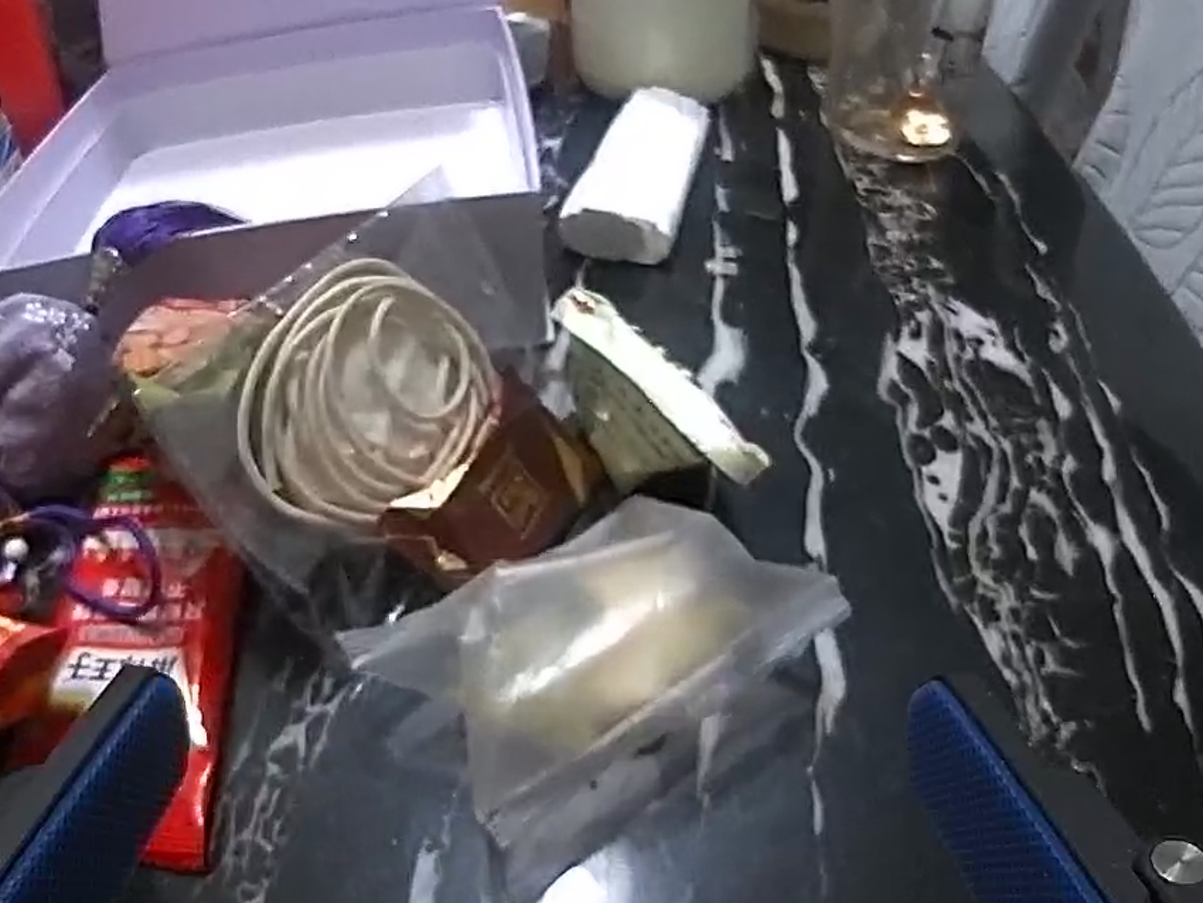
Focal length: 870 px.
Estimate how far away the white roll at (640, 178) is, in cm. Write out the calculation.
True size ≈ 4.2 cm
Endpoints: (589, 162), (688, 193)
Size in the image = √((688 − 589)² + (193 − 162)²) = 104 px
Depth = focal length × true size ÷ size in the image = 870 × 4.2 ÷ 104 = 35.1 cm
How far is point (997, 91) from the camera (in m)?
0.481
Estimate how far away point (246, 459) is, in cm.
19.0
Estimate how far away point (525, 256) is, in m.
0.274
